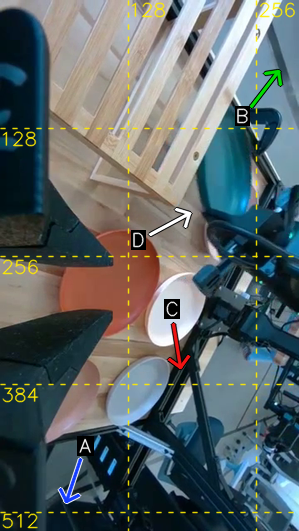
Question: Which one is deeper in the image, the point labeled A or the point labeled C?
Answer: The point labeled A.

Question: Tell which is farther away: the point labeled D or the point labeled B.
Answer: The point labeled B.

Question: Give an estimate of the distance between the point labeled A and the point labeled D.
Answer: Approx. 2679 millimeters.

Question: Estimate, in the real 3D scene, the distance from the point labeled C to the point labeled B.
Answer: Approx. 2369 millimeters.

